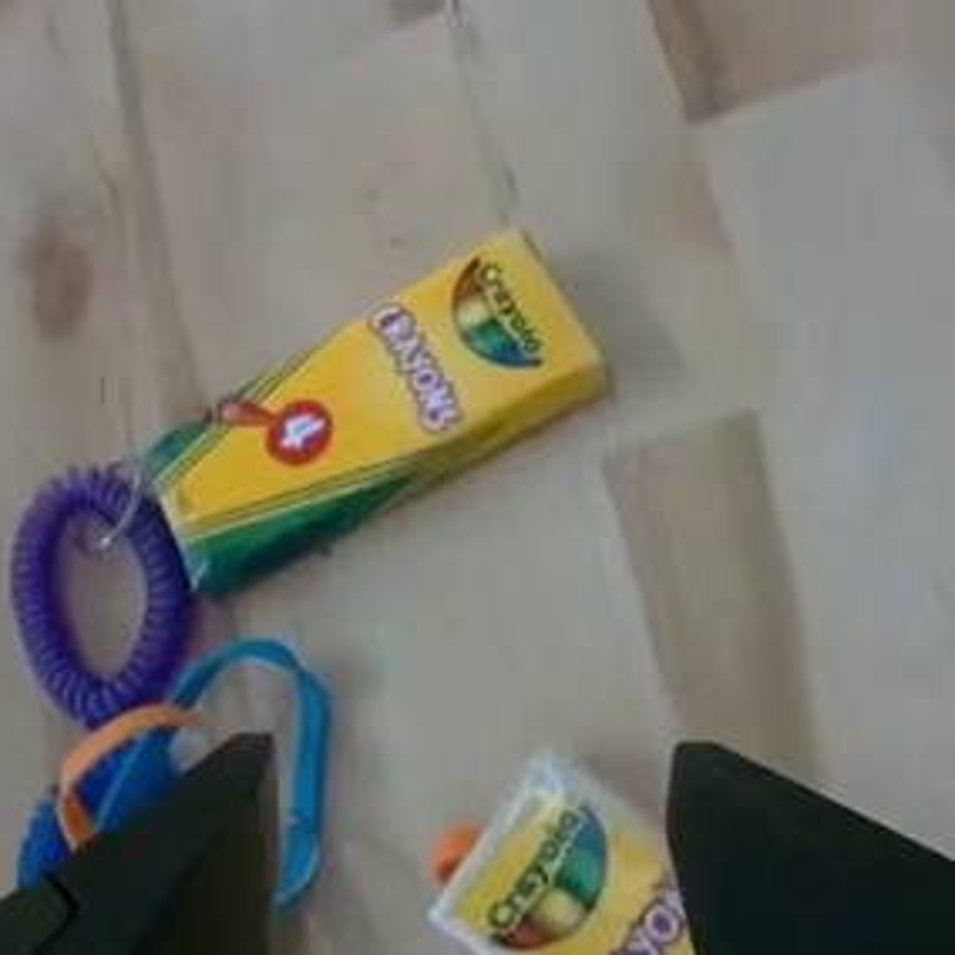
Prompt: Longest side of the yellow crayon box at pixel x=465, y=364 — how long?
Response: 9.6 cm.

Prompt: Camera distance of the purple coil at pixel x=89, y=492?
Response: 25.0 cm.

Prompt: Using depth, how far is the yellow packet at pixel x=559, y=902 from the yellow crayon box at pixel x=465, y=364?
Response: 10.8 cm.

